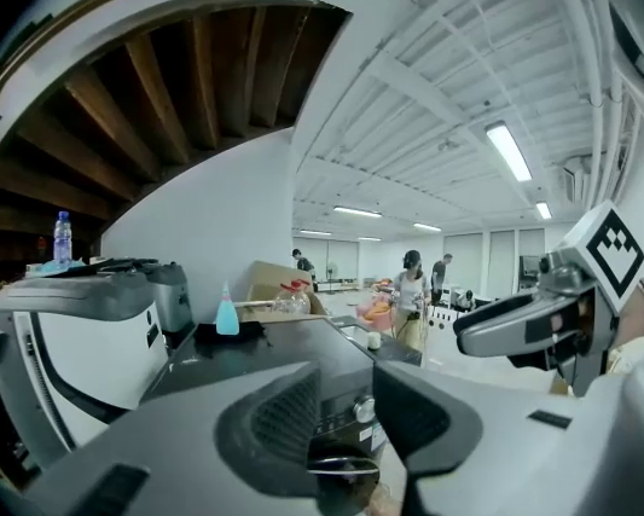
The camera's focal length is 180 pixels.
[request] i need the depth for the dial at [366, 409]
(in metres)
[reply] 0.32 m
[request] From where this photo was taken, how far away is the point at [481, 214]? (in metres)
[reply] 3.45 m
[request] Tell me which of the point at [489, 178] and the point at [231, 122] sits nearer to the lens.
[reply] The point at [231, 122]
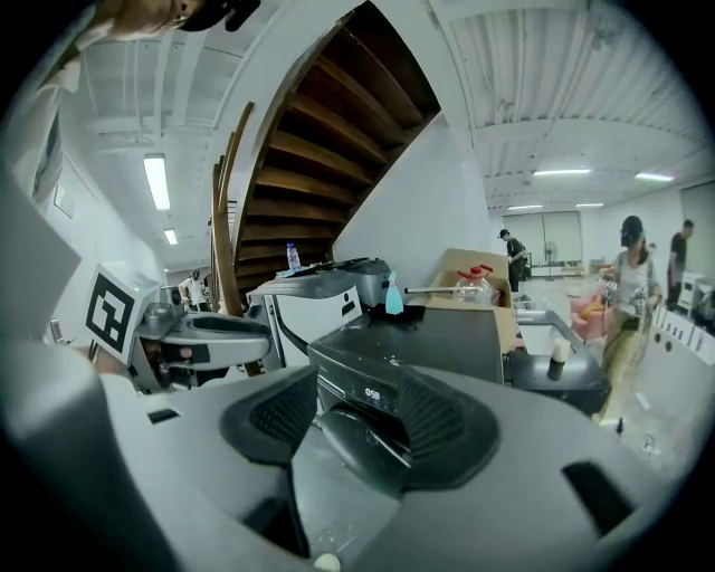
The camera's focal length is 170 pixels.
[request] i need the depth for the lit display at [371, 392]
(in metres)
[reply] 0.38 m
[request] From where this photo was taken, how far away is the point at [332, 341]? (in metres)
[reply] 0.60 m
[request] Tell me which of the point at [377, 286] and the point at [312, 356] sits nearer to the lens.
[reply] The point at [312, 356]
